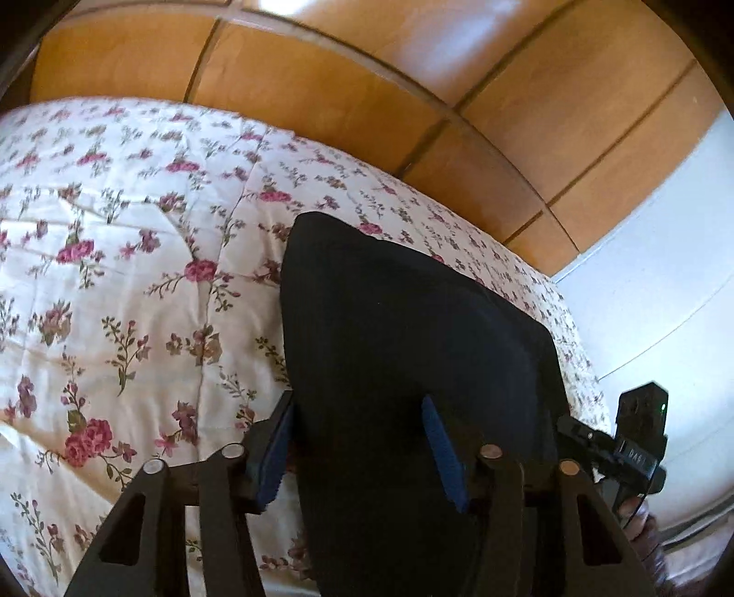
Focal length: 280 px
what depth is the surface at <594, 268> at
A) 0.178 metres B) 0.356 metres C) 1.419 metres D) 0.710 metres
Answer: D
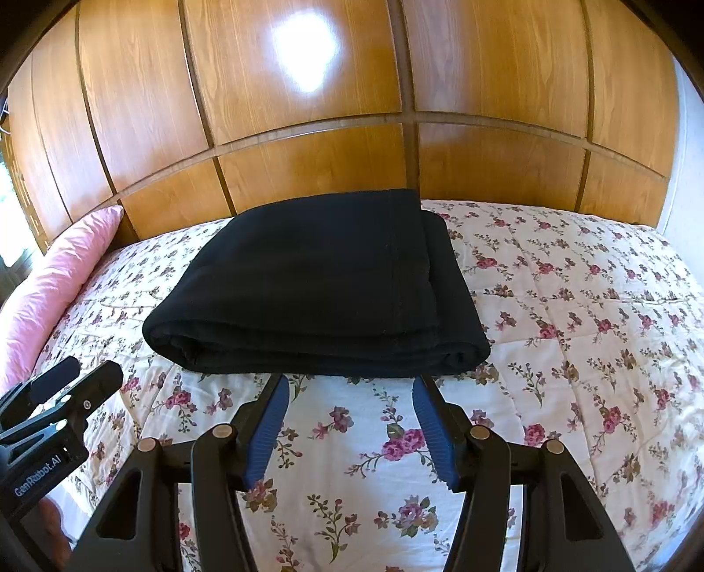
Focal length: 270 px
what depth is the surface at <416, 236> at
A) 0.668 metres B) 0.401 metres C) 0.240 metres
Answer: C
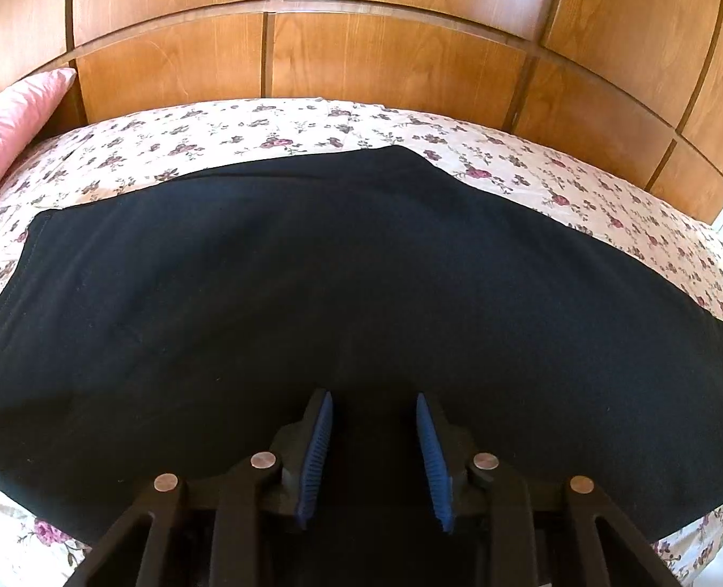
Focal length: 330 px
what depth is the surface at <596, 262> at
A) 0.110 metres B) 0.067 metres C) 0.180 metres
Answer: C
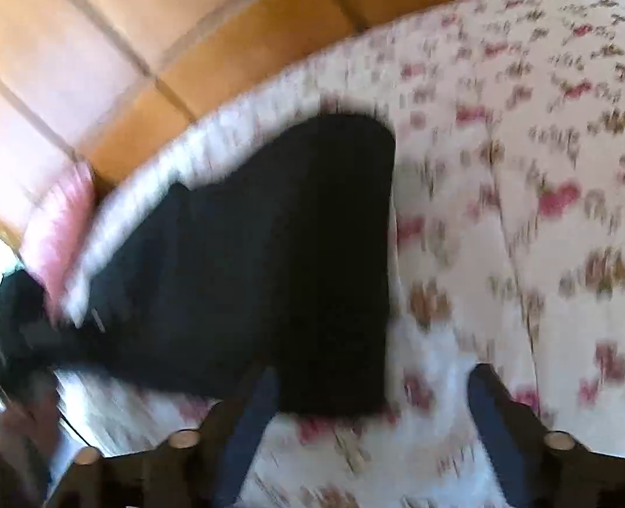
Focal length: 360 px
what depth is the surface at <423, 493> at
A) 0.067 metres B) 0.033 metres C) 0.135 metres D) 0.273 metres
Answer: C
